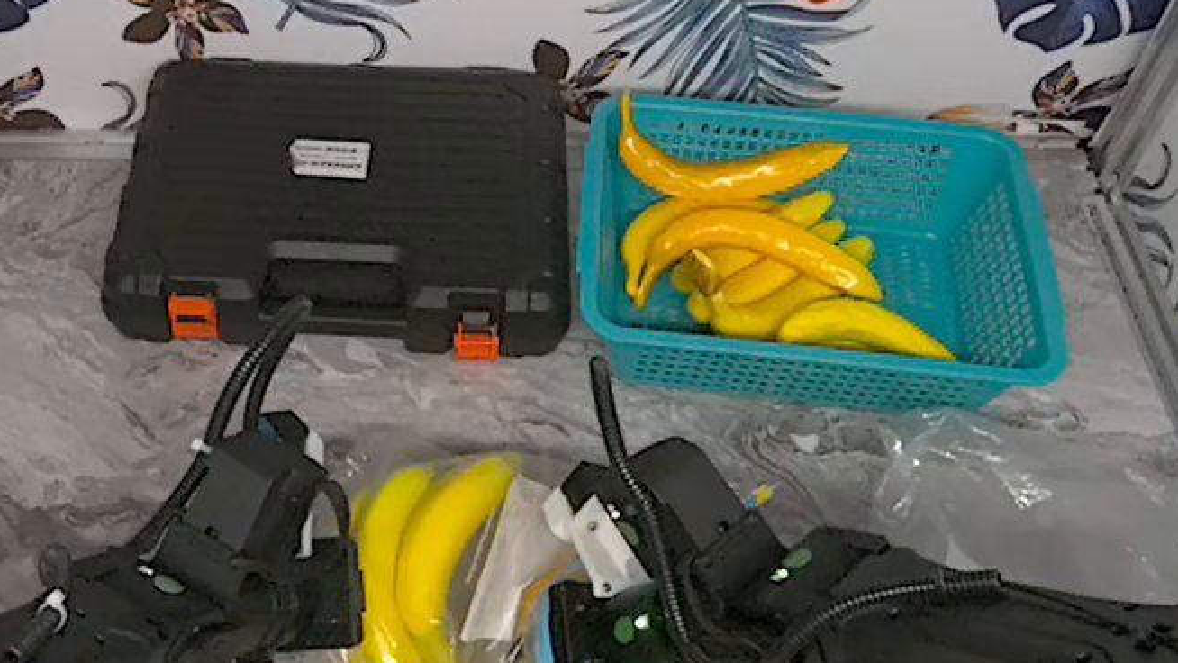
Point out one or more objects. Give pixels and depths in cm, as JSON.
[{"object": "black plastic tool case", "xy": [328, 206], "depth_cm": 110.3}]
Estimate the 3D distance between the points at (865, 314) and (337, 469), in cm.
42.4
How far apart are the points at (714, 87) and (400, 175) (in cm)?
32.9
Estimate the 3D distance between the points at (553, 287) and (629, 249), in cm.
11.1
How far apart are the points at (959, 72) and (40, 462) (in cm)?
88.3
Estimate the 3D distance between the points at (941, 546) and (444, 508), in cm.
32.9
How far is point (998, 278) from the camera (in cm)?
105.8
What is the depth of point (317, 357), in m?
1.091
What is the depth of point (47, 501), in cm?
100.4
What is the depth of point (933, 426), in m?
0.946
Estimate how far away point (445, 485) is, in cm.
93.2
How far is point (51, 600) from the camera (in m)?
0.589
